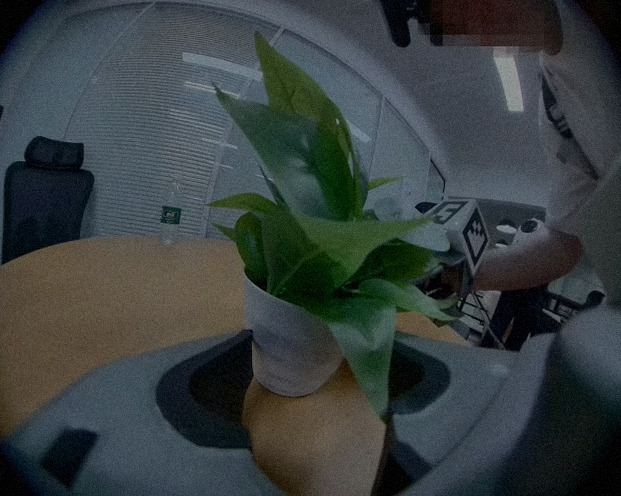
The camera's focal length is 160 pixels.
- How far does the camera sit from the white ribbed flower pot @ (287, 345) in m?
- 0.099 m
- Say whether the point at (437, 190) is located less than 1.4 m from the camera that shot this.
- no
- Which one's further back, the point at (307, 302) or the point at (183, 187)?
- the point at (183, 187)
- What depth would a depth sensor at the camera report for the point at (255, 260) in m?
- 0.113 m
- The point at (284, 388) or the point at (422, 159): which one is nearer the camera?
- the point at (284, 388)
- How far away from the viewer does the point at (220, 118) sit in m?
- 0.691 m
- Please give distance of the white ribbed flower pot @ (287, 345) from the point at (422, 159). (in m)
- 2.565 m
